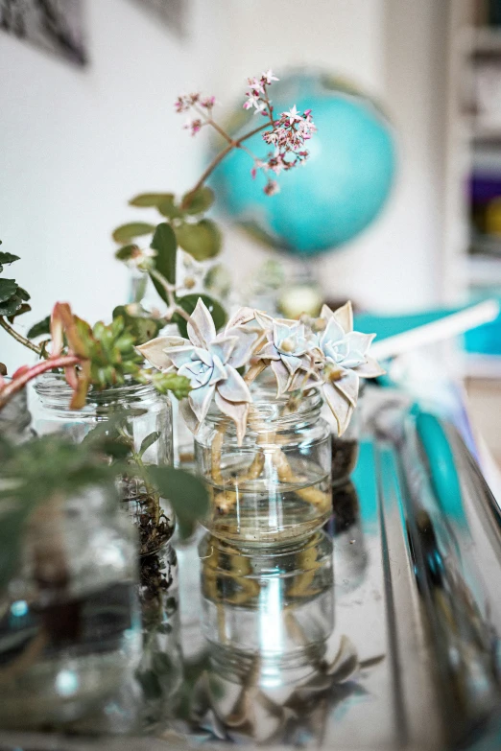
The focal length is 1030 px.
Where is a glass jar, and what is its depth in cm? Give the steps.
Position in the image: (132, 431)
Edges: (58, 373), (173, 530)
Apparent size = sqrt((173 - 58)^2 + (530 - 373)^2) = 195 px
Physical size ≈ 11.1 cm
Depth = focal length * physical size / apparent size = 1030 * 11.1 / 195 = 58.6 cm
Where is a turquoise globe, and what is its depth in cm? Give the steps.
Position in the image: (324, 176)
Edges: (259, 237), (372, 101)
Apparent size = sqrt((372 - 259)^2 + (237 - 101)^2) = 177 px
Physical size ≈ 24.1 cm
Depth = focal length * physical size / apparent size = 1030 * 24.1 / 177 = 140.2 cm
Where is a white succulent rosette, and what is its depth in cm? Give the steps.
Position in the image: (207, 367)
Edges: (188, 323), (244, 434)
Apparent size = sqrt((244 - 188)^2 + (434 - 323)^2) = 124 px
Physical size ≈ 6.6 cm
Depth = focal length * physical size / apparent size = 1030 * 6.6 / 124 = 54.8 cm
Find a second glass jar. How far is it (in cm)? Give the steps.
Position in the image: (268, 470)
Edges: (243, 545), (310, 389)
Apparent size = sqrt((310 - 243)^2 + (545 - 389)^2) = 170 px
Physical size ≈ 9.7 cm
Depth = focal length * physical size / apparent size = 1030 * 9.7 / 170 = 58.8 cm
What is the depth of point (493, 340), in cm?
198.1
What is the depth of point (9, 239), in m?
0.740
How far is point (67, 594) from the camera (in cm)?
46.0
